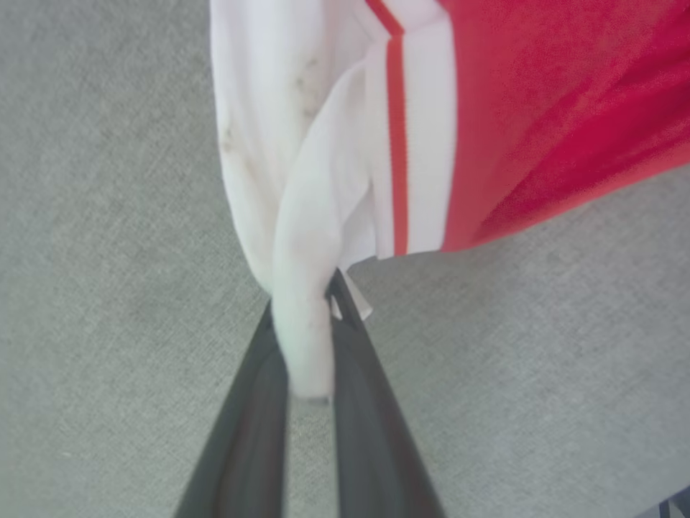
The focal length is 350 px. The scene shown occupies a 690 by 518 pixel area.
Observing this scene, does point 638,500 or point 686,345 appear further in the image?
point 638,500

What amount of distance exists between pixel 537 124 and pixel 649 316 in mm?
82

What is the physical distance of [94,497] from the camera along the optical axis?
0.186 metres

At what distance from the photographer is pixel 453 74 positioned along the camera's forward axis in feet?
0.321

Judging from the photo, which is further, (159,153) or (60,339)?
(60,339)

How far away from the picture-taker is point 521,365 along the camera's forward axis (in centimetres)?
13.4

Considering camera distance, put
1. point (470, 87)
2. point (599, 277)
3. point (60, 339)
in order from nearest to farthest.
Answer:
point (470, 87), point (599, 277), point (60, 339)

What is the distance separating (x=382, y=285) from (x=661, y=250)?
9.4 cm

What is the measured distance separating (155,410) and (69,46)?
15.7 centimetres

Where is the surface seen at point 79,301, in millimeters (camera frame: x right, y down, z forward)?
(-119, 19, 148)

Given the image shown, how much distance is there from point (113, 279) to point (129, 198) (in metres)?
0.037

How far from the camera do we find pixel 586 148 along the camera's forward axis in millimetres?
107

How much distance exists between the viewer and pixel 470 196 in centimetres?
11.0

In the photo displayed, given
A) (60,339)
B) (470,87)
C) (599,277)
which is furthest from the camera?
(60,339)

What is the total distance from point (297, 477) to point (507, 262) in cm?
13.1

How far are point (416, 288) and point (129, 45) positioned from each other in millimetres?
135

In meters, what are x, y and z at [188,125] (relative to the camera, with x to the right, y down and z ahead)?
(-0.056, -0.048, 0.120)

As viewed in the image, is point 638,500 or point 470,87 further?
point 638,500

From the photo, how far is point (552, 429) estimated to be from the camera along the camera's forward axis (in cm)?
14.4

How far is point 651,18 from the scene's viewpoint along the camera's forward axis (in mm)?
93

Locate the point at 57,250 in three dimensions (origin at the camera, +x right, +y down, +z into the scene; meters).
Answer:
(-0.125, -0.004, 0.143)

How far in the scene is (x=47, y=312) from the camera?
15.3cm

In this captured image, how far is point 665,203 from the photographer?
0.370 ft
